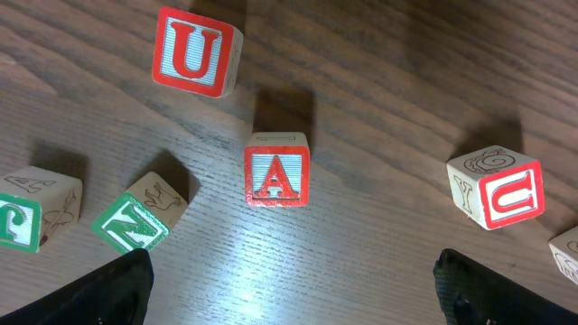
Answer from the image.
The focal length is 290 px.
**For a straight-on approach to the block at (497, 184), what lateral and vertical repositioning does the gripper need first? Answer in cm.**
Approximately 9.9 centimeters to the right and 0.2 centimeters up.

**Before grasping the cube at (41, 193), should you move the gripper right? Return a boolean.**
False

**How deep is the cube at (41, 193) relative to the fingertips, in the gripper's pointing direction? Answer in cm.**
5.2 centimeters or so.

**Along the tool's pointing axis, how far past the tip is the block at (497, 184)? Answer in cm.**
Close to 5.0 centimeters.

